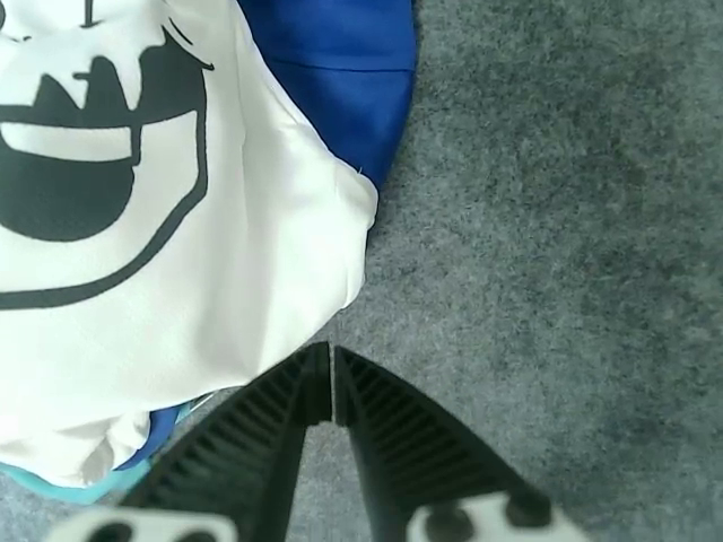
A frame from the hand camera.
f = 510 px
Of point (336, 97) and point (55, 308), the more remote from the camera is point (336, 97).
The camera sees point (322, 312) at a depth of 18.1cm.
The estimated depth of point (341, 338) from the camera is 24.9cm.
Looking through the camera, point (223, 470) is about 8.8cm away.
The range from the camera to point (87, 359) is 13.8cm.
